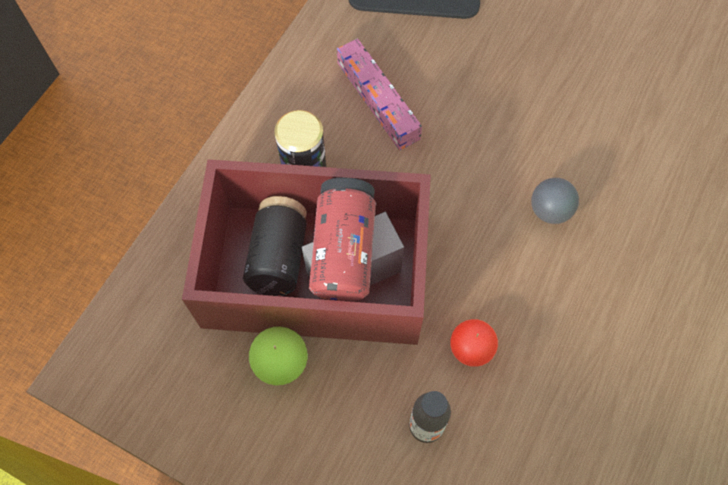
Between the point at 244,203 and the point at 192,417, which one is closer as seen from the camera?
the point at 192,417

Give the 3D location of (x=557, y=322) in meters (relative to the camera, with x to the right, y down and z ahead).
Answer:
(0.268, 0.111, 1.078)

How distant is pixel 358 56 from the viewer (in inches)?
47.69

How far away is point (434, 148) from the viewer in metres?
1.191

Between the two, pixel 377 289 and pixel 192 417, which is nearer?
pixel 192 417

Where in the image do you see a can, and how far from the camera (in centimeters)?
(300, 139), 105.6 centimeters

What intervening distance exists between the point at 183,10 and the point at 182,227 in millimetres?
1517

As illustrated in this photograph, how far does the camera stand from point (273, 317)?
1006 millimetres

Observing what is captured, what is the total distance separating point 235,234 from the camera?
1130 millimetres

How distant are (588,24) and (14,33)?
155.6cm

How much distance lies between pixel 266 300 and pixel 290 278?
0.072m

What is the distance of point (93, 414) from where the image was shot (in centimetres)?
102.9

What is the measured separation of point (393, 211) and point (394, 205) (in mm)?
20

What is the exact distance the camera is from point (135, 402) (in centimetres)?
103.6

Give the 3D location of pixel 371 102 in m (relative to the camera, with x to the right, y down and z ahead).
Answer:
(0.012, -0.214, 1.194)

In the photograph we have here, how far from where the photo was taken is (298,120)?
3.506 feet

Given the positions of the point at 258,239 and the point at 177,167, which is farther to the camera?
the point at 177,167

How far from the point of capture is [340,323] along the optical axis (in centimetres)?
100.4
